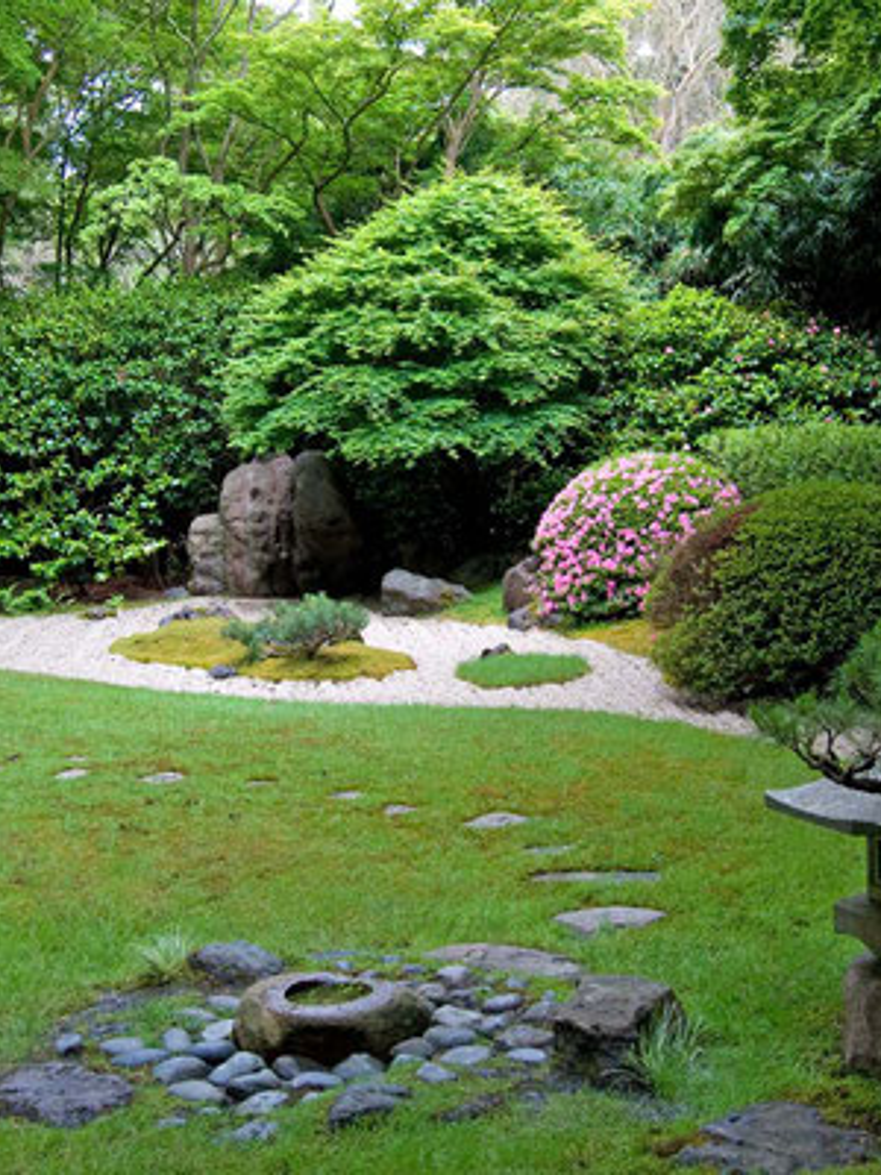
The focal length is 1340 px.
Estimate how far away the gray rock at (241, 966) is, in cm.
405.9
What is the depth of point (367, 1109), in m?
3.06
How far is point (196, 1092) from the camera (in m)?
3.18
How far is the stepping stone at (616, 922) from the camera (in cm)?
448.8
